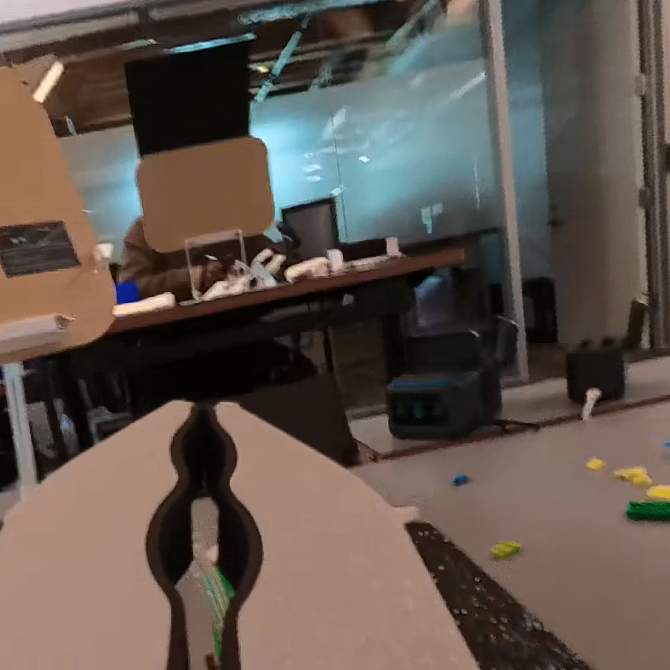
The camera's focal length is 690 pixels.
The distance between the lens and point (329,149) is 4302 mm.
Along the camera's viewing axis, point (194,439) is 113 mm out.
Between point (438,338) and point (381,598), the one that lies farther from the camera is point (438,338).
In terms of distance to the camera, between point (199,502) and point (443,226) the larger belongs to point (443,226).
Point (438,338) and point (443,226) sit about 3926 mm from each other.
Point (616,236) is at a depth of 5084 mm.
